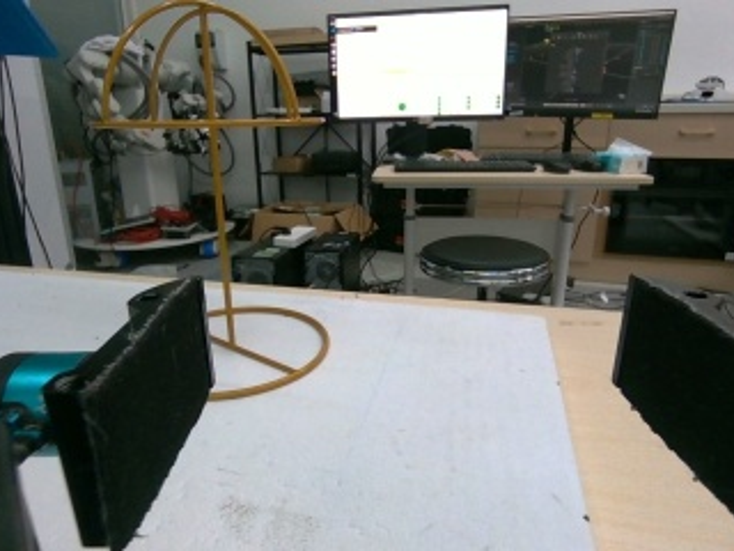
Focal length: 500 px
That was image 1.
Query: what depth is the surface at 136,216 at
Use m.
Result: 2.96
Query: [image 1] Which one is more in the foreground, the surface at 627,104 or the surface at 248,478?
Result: surface at 248,478
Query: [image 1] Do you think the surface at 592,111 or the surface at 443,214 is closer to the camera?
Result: surface at 592,111
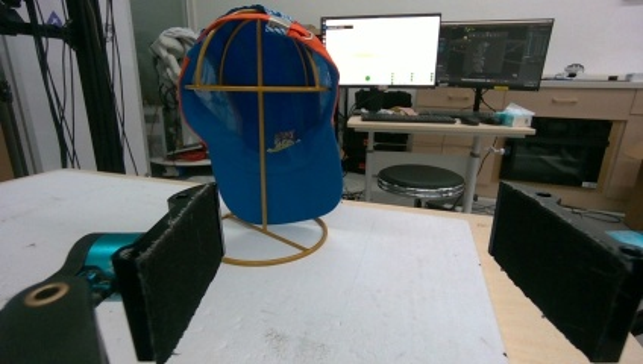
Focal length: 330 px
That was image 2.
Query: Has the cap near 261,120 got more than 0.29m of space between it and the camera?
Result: yes
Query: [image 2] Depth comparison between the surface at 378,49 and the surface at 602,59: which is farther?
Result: surface at 602,59
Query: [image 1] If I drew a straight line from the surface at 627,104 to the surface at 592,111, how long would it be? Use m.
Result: 0.10
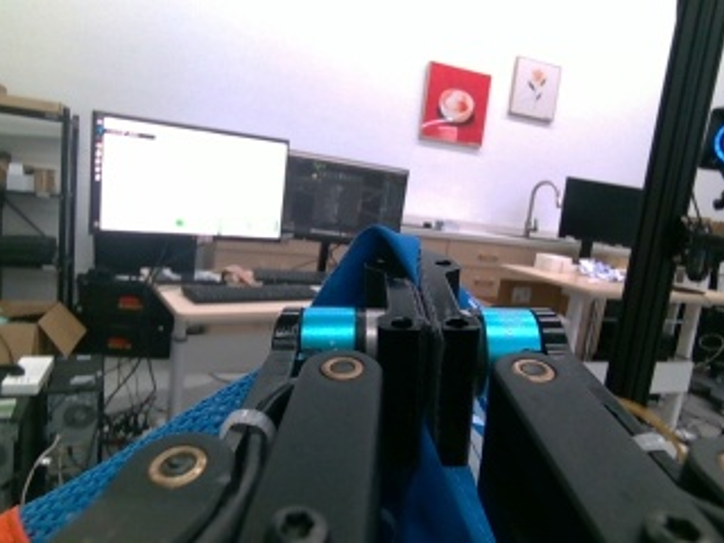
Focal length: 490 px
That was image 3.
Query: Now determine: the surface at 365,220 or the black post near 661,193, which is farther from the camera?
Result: surface at 365,220
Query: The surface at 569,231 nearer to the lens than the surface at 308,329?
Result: no
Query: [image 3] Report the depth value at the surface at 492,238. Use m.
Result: 2.93
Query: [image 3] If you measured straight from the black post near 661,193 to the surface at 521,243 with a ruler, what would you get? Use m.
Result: 1.83
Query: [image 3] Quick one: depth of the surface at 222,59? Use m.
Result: 2.79
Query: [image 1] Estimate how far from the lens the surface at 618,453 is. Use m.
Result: 0.30
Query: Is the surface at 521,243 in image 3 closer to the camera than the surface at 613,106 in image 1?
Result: no
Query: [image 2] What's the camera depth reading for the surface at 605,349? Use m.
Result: 0.07
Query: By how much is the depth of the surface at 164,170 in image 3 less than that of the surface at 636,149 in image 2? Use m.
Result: 0.34
